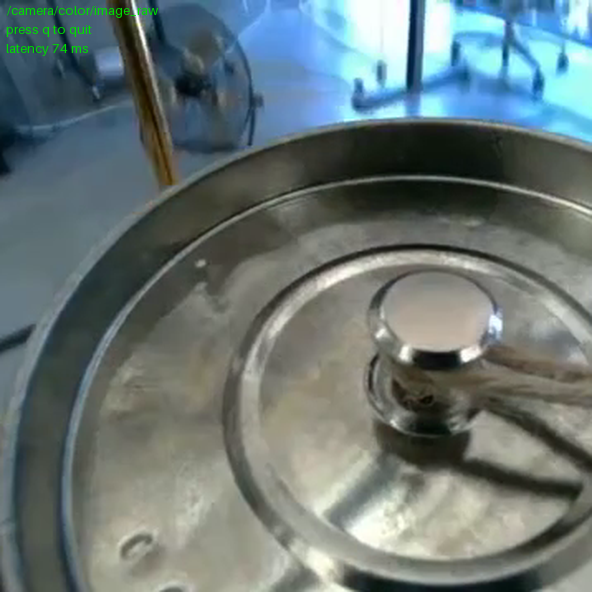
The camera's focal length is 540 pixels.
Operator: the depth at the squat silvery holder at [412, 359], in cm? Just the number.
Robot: 9.3
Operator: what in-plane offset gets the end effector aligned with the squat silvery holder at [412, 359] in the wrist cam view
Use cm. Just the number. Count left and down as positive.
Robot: (-0.1, -1.4)
